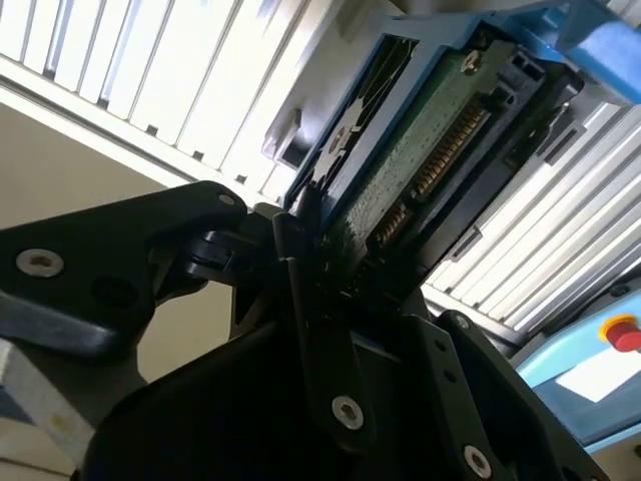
what is distance of pixel [259, 102] to the camera
A rough figure will do.

Roughly 31cm.

Depth reading at pixel [374, 305]? A rough figure will do.

Roughly 11cm.

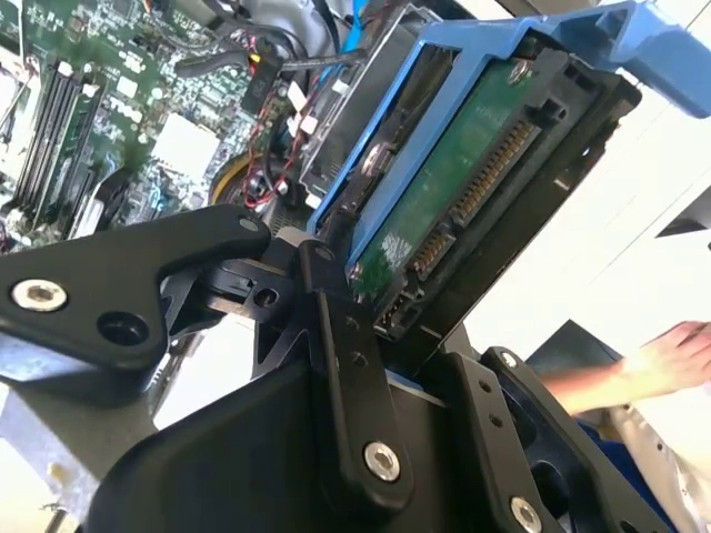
what is distance of pixel [471, 297] to the camera
A rough figure will do.

Roughly 10cm.

Depth reading at pixel [558, 372]? A rough figure will do.

Roughly 83cm.

